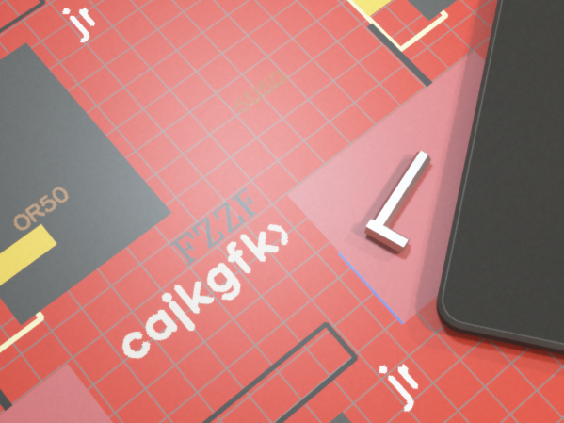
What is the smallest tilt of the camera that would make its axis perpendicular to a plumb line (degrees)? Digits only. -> 67
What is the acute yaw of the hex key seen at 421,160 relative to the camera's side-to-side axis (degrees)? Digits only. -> 57
